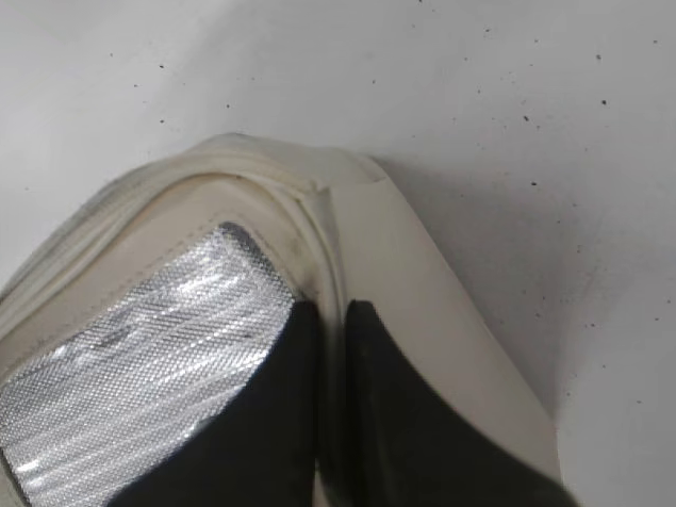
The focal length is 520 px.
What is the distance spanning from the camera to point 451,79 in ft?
0.751

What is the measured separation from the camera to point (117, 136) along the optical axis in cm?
28.4

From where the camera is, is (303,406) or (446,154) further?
(446,154)

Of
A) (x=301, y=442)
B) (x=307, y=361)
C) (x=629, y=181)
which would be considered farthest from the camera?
(x=629, y=181)

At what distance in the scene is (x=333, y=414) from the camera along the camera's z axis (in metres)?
0.106

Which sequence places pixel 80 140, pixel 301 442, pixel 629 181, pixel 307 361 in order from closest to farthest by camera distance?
pixel 301 442 → pixel 307 361 → pixel 629 181 → pixel 80 140

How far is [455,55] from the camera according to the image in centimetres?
22.7

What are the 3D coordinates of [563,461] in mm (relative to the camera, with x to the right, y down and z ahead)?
(104, 95, 245)

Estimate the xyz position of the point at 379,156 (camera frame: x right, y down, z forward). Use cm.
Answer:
(2.0, -4.6, 24.5)

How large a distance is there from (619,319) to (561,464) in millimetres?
74

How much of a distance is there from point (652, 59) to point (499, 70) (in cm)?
5.8

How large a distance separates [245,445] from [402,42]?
20.7 centimetres

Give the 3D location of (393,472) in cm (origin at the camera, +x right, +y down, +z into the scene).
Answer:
(0.6, 2.5, 6.2)

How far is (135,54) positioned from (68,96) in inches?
1.92

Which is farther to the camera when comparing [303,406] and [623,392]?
[623,392]

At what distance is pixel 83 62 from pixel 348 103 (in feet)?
0.493

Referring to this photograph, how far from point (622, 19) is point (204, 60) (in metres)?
0.188

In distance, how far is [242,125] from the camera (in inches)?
10.31

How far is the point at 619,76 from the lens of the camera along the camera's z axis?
0.687 ft

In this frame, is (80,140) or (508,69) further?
(80,140)

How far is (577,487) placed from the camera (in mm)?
245

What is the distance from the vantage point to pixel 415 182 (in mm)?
242

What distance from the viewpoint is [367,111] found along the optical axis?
0.795ft
